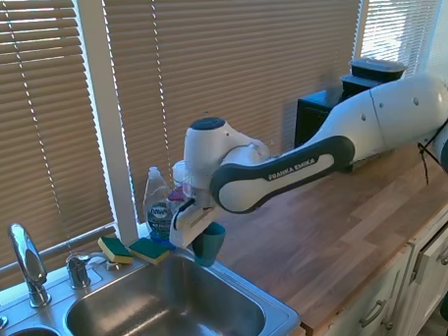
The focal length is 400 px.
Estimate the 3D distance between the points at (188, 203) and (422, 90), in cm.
47.0
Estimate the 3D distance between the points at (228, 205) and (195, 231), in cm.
17.3
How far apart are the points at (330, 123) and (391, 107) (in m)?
0.10
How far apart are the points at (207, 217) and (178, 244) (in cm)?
10.1
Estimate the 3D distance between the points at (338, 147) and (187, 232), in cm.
35.4
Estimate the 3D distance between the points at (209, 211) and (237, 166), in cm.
21.5
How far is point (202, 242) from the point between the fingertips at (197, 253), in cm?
4.7
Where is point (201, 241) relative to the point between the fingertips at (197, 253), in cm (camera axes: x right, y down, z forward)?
1.2, -3.5, -4.0
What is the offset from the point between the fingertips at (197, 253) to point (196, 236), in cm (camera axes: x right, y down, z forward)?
0.2, -4.8, -6.0
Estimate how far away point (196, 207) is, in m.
0.84
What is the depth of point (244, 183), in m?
0.69
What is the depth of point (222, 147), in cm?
77.0
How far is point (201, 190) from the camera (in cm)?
81.3
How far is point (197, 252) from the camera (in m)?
0.96
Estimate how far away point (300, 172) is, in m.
0.68
